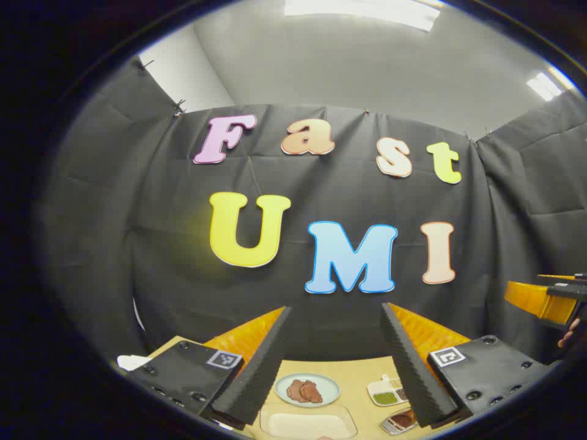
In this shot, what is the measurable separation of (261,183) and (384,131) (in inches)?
25.73

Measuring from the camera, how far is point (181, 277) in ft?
2.443

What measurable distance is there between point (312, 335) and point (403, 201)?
0.731 m

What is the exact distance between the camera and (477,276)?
1.445 ft

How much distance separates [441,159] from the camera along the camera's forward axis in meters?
0.700

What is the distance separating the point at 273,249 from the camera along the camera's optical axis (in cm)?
73.5

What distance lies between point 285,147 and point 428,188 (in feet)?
2.245

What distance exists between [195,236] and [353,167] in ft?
2.497

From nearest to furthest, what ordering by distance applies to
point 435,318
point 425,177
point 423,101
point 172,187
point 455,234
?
point 435,318 < point 455,234 < point 425,177 < point 172,187 < point 423,101

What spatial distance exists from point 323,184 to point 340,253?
1.059 ft

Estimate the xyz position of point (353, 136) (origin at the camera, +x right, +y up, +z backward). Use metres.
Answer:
(0.263, 0.450, -0.809)

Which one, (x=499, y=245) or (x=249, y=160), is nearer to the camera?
(x=499, y=245)

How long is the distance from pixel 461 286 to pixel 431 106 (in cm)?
256.1

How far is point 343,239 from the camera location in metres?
0.700

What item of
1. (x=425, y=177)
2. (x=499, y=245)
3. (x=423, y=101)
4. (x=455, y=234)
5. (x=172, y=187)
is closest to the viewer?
(x=499, y=245)

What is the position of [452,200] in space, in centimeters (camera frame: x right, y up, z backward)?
(69.7, 10.7, -65.4)

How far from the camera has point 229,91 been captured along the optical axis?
2243mm

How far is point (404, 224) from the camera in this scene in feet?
2.238

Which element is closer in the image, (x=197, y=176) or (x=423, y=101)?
(x=197, y=176)

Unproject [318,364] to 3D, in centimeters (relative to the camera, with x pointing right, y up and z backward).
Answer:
(6.4, -68.8, -60.3)

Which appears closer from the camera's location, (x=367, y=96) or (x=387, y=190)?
(x=387, y=190)

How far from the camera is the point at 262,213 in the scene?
2.591 ft

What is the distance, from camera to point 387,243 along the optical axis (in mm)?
667
